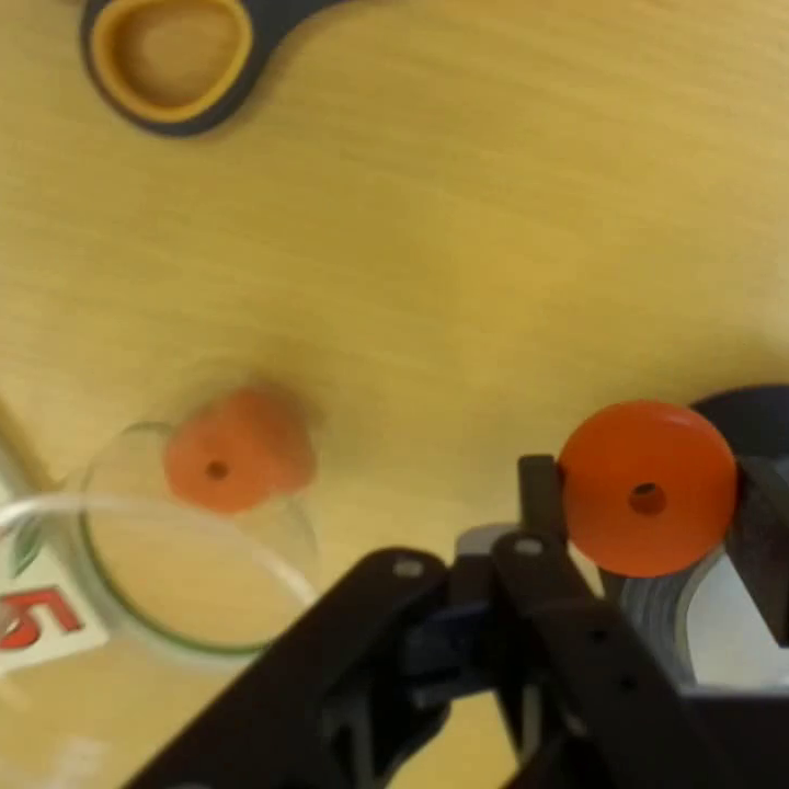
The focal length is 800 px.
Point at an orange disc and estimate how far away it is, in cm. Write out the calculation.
Location: (645, 453)
Edge pixels: (641, 401), (659, 575)
Apparent span = sqrt((659 - 641)^2 + (575 - 401)^2) = 175 px
Real span: about 3.6 cm
Depth = focal length * real span / apparent span = 800 * 3.6 / 175 = 16.5 cm
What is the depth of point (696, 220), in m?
0.249
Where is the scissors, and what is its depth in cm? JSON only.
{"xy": [187, 116], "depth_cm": 21.6}
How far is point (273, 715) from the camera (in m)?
0.089
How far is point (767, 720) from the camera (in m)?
0.092
